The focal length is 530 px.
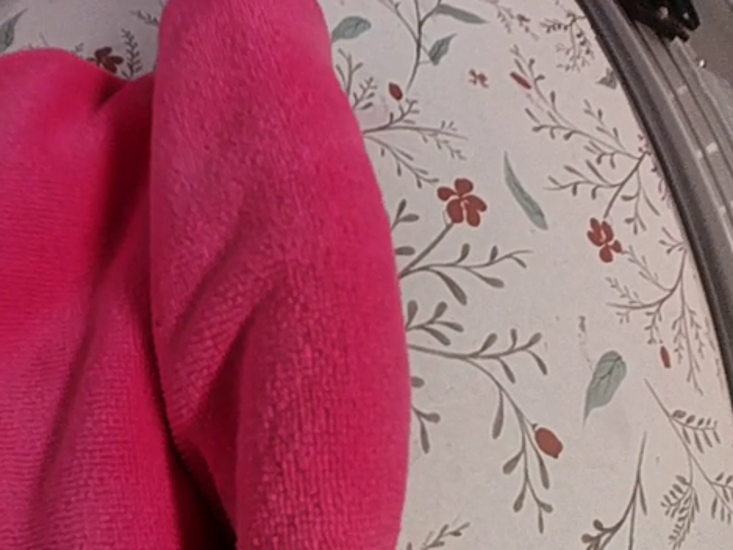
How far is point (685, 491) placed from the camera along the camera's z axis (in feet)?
0.496

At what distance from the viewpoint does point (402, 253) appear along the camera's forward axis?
0.491ft

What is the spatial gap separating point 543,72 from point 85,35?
19.3 centimetres

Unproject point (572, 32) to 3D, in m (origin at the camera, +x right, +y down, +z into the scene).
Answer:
(0.119, -0.137, 0.267)

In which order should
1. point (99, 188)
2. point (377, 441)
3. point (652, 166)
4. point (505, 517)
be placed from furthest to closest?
point (652, 166) > point (505, 517) > point (99, 188) > point (377, 441)

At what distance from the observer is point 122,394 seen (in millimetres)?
78

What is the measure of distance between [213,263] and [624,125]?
0.229 meters

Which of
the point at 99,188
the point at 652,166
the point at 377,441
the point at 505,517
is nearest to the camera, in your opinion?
the point at 377,441

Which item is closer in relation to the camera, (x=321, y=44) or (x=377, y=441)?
(x=377, y=441)

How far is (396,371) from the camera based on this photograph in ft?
0.249

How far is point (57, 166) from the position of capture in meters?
0.094

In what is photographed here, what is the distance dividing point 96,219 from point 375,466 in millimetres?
74

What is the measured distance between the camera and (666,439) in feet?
0.516

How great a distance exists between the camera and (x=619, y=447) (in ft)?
0.486

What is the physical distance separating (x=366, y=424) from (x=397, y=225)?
3.60 inches

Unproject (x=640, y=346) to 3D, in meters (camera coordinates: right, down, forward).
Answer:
(0.097, 0.024, 0.171)

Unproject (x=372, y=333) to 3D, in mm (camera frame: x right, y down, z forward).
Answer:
(1, 8, 75)

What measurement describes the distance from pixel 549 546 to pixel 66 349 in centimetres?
12.7

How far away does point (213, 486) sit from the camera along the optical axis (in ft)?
0.257

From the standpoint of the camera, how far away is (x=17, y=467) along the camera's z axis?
0.072m

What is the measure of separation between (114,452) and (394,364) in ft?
0.148

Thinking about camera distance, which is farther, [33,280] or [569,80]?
[569,80]

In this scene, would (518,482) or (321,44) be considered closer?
(321,44)
